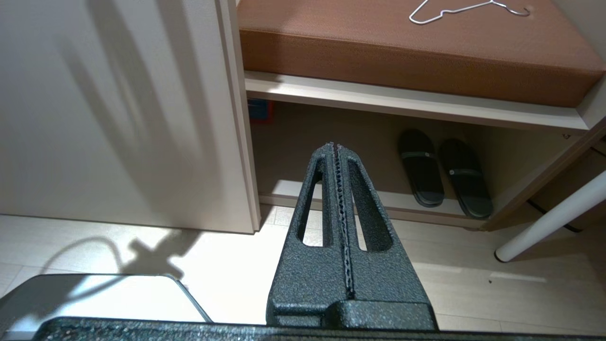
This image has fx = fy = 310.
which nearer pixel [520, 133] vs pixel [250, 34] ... Pixel [250, 34].
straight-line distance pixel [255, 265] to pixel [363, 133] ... 53.7 centimeters.
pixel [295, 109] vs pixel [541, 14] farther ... Pixel [295, 109].
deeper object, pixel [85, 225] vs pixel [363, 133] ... Pixel [363, 133].
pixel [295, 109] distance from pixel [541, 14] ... 67.7 centimeters.
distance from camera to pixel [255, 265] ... 81.0 centimeters.
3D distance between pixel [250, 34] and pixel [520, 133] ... 69.5 centimeters.
